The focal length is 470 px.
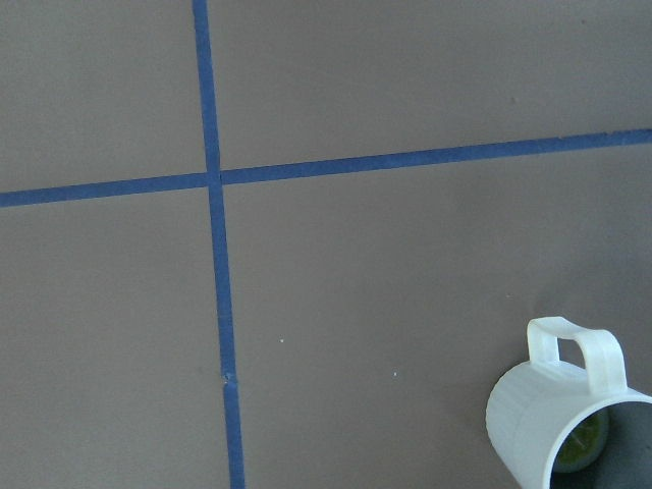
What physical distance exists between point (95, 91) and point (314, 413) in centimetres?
26.6

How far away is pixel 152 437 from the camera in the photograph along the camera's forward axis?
0.32 meters

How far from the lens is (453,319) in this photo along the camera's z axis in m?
0.32

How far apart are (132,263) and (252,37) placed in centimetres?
17.5

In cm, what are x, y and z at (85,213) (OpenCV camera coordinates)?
(-16.5, -2.3, 32.4)

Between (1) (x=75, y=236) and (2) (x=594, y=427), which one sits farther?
(1) (x=75, y=236)

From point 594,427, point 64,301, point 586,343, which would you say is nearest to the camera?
point 586,343

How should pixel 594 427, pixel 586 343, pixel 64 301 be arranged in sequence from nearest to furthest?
pixel 586 343 → pixel 594 427 → pixel 64 301

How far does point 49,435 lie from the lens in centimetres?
32.0

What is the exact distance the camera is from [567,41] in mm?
321

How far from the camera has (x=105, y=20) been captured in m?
0.33

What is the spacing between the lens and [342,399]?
0.32 m

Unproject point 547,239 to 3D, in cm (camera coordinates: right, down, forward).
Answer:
(14.8, -0.5, 31.8)

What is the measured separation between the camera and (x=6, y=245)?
0.32m

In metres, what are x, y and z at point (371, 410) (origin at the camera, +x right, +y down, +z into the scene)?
(0.030, 0.109, 0.318)

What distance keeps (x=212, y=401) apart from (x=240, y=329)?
0.05 meters

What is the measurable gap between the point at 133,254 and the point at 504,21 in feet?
0.98

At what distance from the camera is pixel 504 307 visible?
0.32 meters

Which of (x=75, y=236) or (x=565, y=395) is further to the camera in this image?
(x=75, y=236)

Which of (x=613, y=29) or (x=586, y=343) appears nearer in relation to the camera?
(x=586, y=343)

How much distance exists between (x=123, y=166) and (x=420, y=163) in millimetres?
202

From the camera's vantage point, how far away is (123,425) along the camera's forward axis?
0.32m

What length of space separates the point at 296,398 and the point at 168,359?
0.298 feet
